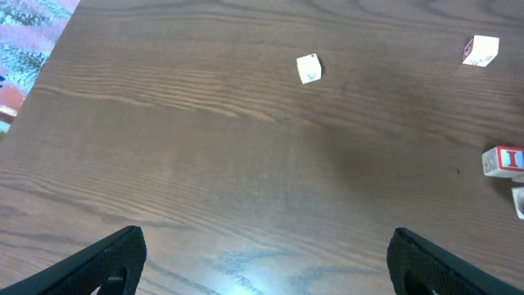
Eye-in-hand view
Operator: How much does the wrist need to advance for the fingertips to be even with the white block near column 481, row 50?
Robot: About 32.0 centimeters
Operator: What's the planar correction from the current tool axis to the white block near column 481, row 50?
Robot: 30.2 centimeters right and 3.2 centimeters up
